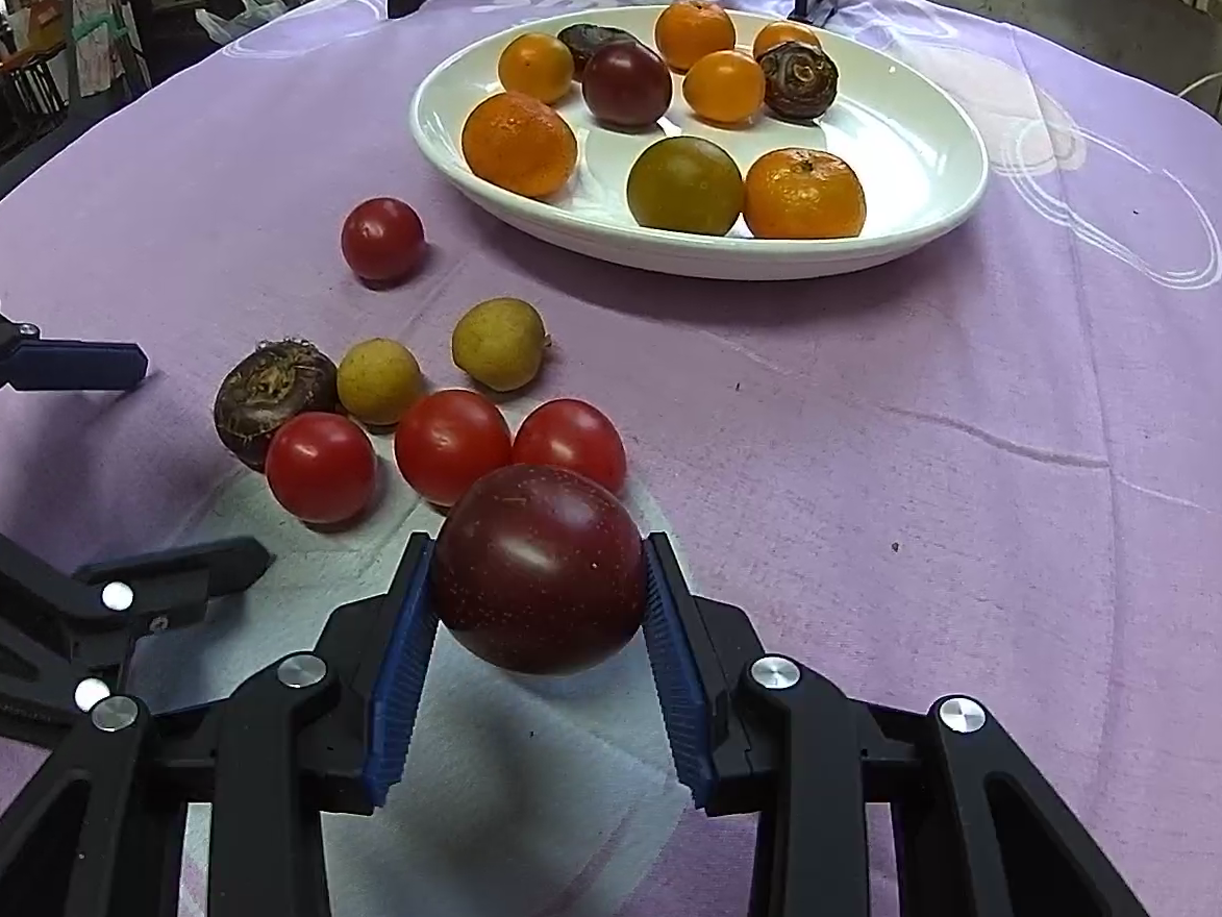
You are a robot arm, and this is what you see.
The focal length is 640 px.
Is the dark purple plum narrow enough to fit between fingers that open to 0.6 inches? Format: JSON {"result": false}
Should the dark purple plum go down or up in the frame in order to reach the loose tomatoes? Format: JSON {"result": "up"}
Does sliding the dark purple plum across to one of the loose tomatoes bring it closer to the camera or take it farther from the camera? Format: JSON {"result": "farther"}
